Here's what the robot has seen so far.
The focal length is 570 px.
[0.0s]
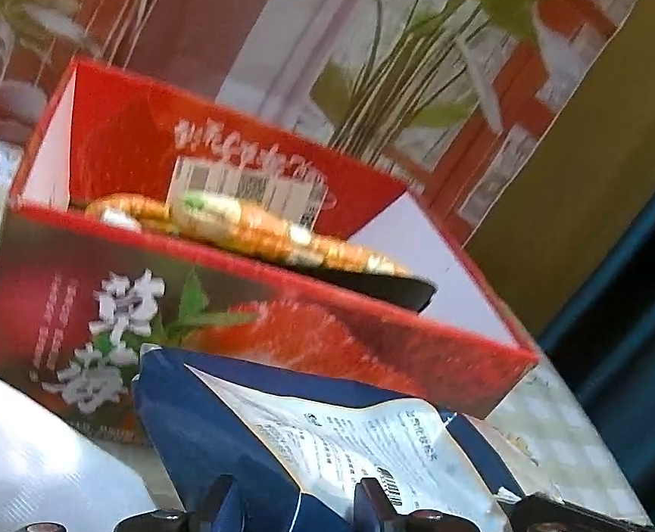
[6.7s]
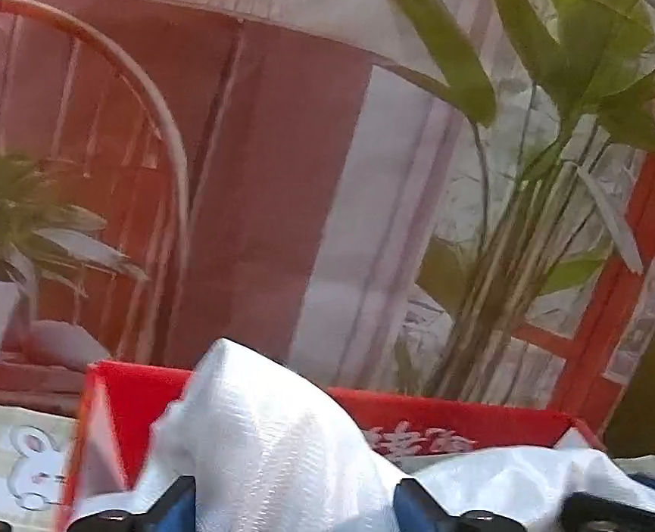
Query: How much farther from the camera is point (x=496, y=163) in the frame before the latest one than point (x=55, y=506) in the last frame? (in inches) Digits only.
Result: 15.6
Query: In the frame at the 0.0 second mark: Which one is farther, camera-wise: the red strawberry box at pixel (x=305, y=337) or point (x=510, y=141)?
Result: point (x=510, y=141)
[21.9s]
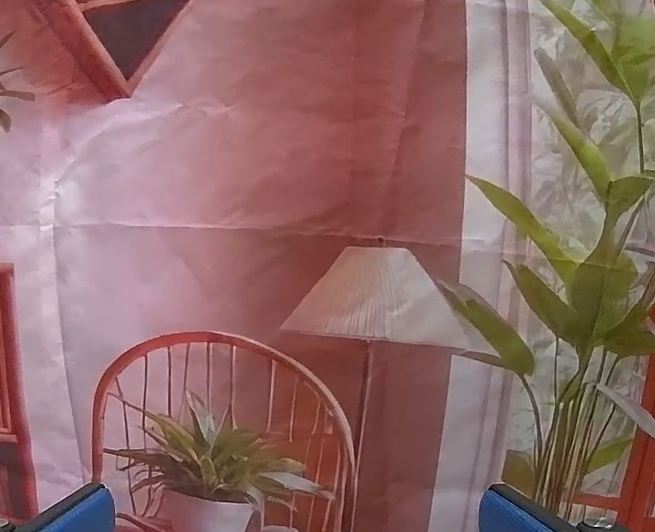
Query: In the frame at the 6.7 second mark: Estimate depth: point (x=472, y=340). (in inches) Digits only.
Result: 20.5
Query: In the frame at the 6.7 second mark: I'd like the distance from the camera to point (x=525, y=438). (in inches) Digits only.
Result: 12.9
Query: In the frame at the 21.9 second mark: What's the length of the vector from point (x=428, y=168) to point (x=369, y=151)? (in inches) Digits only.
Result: 2.9
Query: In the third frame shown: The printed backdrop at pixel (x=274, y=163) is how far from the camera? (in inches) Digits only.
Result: 27.5
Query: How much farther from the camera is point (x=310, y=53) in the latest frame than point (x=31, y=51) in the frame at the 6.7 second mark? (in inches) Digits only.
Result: 11.6
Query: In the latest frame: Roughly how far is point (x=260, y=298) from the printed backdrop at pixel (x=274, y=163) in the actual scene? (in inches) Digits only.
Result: 6.8
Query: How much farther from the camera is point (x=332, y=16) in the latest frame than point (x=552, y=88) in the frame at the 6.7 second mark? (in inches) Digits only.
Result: 8.8
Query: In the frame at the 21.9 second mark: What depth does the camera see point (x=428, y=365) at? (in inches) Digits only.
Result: 27.5
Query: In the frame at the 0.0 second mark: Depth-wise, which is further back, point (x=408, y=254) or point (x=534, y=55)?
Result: point (x=534, y=55)
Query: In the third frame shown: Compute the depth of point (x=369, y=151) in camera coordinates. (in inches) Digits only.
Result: 26.8
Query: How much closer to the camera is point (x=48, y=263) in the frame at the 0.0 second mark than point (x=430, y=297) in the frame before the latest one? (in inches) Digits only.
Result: 11.7
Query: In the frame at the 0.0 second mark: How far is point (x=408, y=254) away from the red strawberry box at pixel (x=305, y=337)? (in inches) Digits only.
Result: 8.2
